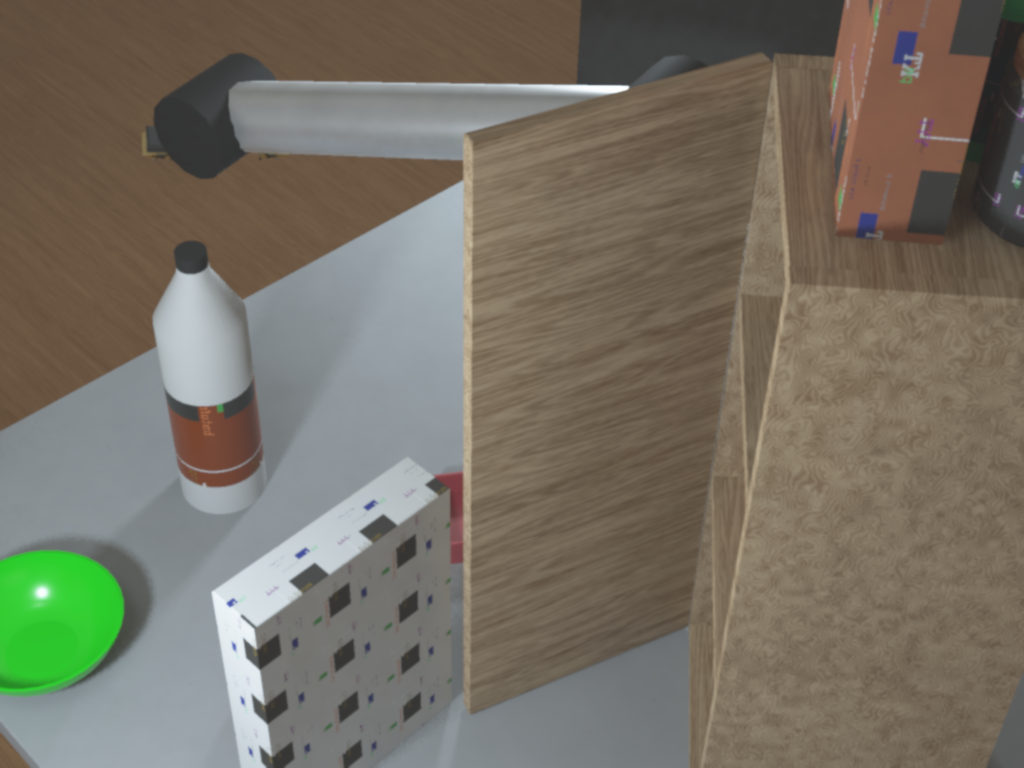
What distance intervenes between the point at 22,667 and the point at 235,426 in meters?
0.30

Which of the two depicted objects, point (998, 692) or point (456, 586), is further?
point (456, 586)

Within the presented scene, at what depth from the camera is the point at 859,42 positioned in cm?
97.7

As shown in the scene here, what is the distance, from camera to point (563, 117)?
1.09 meters

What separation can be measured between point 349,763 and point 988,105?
0.78m

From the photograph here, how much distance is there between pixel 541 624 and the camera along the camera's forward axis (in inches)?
57.86

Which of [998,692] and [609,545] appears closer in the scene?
[998,692]

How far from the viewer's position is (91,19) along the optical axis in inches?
152.68

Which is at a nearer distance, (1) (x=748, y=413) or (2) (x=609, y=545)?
(1) (x=748, y=413)

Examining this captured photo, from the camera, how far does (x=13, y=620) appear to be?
1.57 metres

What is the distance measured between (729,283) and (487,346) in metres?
0.21

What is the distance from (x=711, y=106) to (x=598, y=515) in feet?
1.32

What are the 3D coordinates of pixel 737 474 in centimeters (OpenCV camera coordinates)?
(19.6, 7.9, 142.8)

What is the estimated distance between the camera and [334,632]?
51.34 inches

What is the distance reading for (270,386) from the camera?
71.81 inches

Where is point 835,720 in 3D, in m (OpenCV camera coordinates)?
(0.250, 0.260, 1.268)

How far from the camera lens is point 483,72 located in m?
3.75
